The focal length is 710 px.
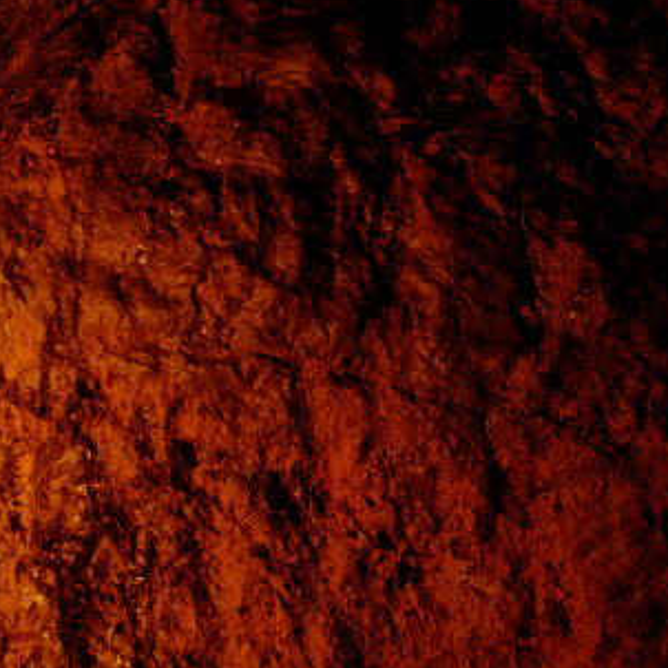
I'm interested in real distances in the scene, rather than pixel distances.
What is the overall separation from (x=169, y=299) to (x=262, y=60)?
58 cm

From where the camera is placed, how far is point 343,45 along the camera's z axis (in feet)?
4.68

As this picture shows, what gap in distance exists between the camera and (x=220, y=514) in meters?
1.54

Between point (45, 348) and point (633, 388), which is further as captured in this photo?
point (45, 348)

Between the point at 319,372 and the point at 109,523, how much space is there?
1.84ft

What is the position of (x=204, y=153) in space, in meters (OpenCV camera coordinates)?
(-0.30, -0.42, 1.56)

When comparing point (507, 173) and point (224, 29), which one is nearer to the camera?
point (507, 173)

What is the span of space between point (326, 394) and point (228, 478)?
27 centimetres

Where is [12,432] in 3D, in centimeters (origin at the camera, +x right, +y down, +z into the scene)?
(-74, 22, 162)

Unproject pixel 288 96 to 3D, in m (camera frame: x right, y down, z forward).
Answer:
(-0.10, -0.51, 1.46)

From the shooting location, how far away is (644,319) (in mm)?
1345

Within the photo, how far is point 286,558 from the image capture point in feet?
4.90

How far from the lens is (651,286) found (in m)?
1.34

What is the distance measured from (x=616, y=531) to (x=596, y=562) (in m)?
0.06

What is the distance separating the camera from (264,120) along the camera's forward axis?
4.87ft

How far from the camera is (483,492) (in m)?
1.41

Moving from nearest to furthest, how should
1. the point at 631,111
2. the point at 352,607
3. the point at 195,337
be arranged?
the point at 631,111 < the point at 352,607 < the point at 195,337

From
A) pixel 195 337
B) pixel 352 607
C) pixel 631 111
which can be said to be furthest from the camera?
pixel 195 337

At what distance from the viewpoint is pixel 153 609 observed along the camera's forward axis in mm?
1533

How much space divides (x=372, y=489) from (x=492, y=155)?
2.26 feet

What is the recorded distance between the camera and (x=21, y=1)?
2.23 meters

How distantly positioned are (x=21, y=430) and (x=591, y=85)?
142cm
